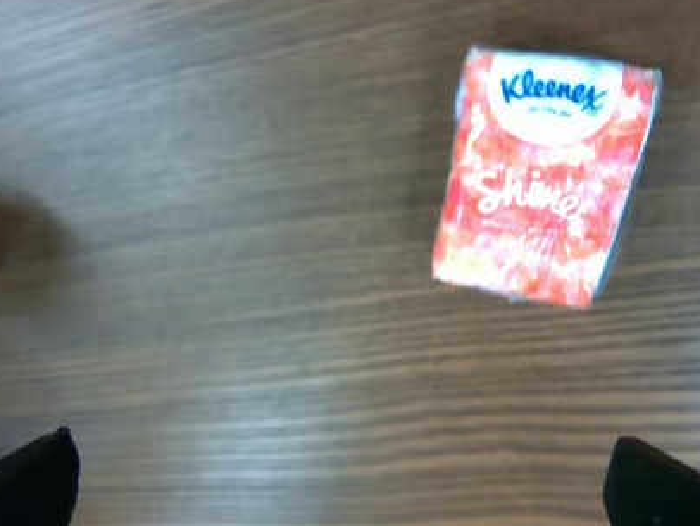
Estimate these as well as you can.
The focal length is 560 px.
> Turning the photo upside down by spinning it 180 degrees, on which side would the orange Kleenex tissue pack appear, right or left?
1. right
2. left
2.
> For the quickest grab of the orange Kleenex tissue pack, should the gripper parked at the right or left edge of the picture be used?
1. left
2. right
2.
